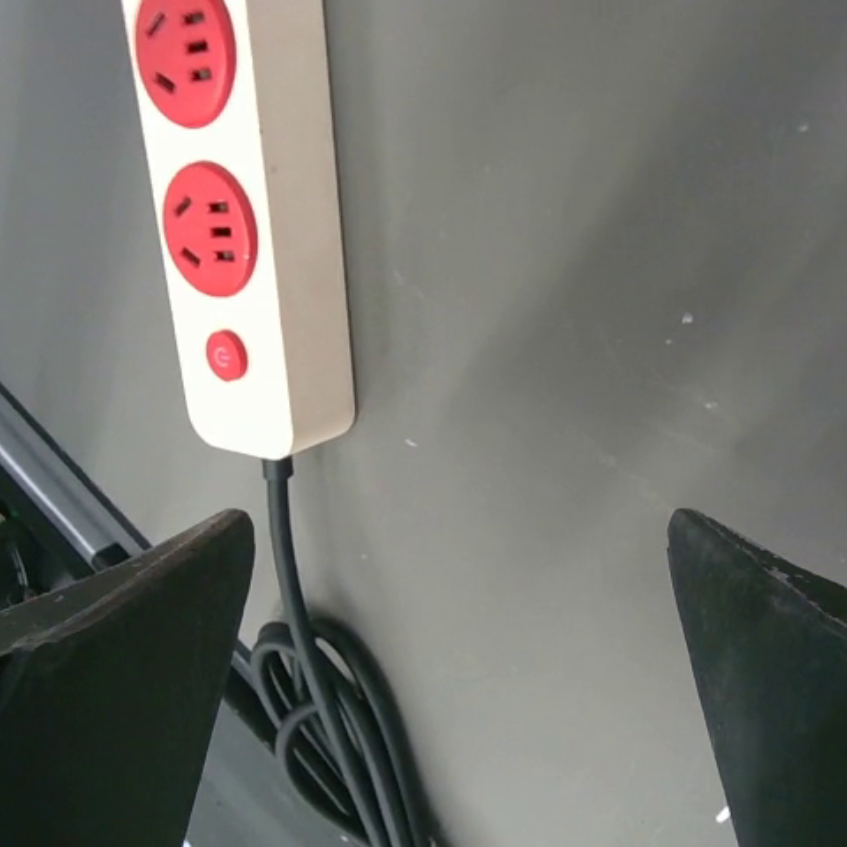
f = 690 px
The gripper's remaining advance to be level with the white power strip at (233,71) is 0.099 meters.
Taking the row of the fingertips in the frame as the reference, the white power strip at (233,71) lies above it.
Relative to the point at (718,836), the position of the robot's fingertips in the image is higher.
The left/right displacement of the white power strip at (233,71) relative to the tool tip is 0.057 meters to the left.
